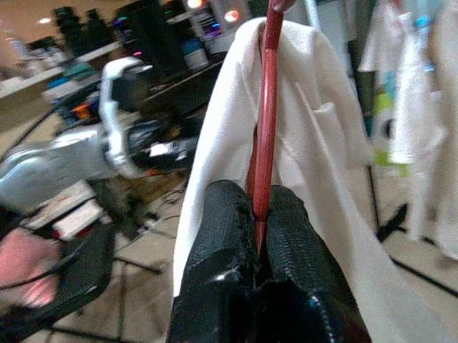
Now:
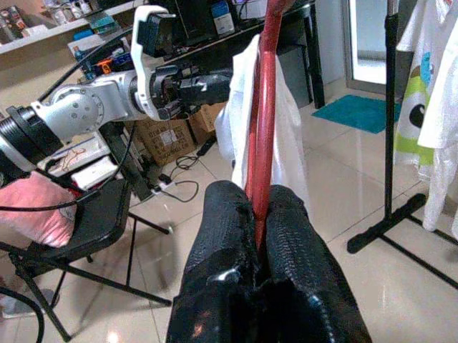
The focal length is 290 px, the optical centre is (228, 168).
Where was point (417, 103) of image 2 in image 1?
[387, 119]
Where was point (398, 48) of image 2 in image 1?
[359, 69]
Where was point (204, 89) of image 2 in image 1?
moved
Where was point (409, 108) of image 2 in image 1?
[380, 124]
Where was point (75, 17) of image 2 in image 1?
[50, 66]
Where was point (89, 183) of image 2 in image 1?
[74, 230]
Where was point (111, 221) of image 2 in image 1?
[97, 271]
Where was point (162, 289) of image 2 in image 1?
[158, 335]
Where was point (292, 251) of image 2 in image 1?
on the gripper
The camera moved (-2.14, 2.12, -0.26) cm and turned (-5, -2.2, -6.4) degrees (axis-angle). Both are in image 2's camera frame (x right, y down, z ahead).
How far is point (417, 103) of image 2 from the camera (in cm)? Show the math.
Same point in image 1: (387, 119)
Lens distortion: small
With the camera's turn undone = (387, 119) rotated by (5, 2.2, 6.4) degrees = (411, 111)
Disparity in y = 111 - 103 = 8 px, too small to triangulate
Estimated depth ≈ 81.9 cm
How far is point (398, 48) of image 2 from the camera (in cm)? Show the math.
Same point in image 1: (359, 69)
Lens distortion: small
With the camera's turn undone = (359, 69) rotated by (5, 2.2, 6.4) degrees = (390, 55)
Disparity in x = 390 - 398 = -8 px, too small to triangulate
Estimated depth ≈ 79.2 cm
